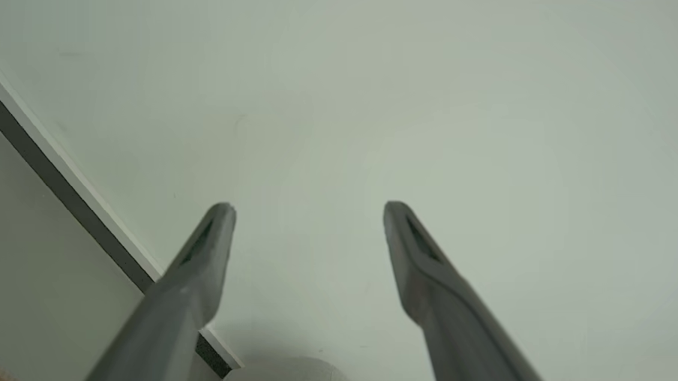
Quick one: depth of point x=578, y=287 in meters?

0.82

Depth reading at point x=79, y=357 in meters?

0.54

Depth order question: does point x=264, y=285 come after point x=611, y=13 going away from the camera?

yes

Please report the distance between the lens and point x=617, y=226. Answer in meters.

0.75

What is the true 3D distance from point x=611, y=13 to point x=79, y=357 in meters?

0.98

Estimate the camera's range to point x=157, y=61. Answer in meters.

0.53

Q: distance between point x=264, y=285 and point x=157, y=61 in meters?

0.47

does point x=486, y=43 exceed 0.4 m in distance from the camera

yes

